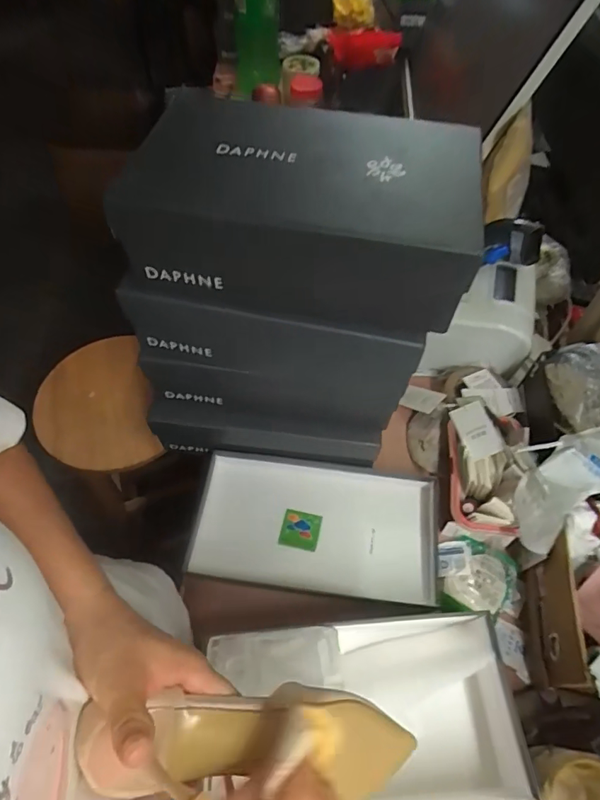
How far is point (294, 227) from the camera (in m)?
0.382
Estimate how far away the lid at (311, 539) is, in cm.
59.9
